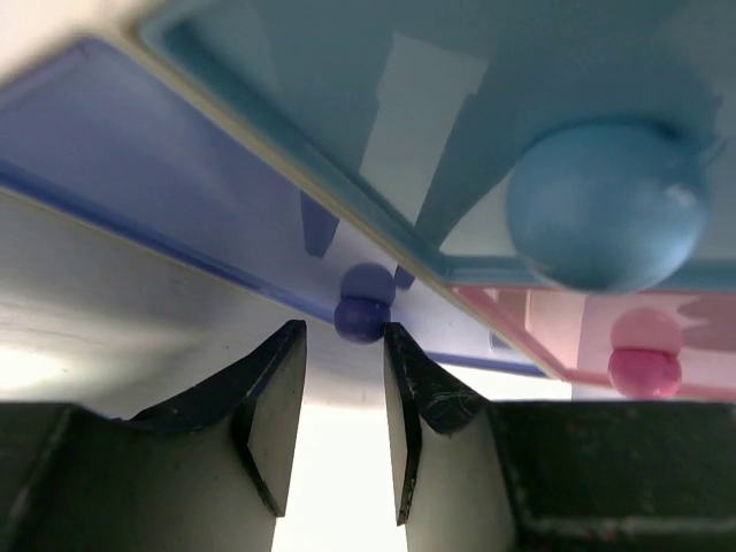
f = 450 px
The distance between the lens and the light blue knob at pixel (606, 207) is 6 cm.
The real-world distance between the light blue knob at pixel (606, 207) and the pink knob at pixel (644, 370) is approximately 10 cm.
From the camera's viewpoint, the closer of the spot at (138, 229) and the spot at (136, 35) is the spot at (136, 35).
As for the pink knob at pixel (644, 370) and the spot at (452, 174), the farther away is the pink knob at pixel (644, 370).
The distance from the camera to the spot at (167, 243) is 13 cm.
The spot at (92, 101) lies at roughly 8 cm from the camera.
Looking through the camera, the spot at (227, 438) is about 7 cm away.
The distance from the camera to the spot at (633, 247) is 6 cm.
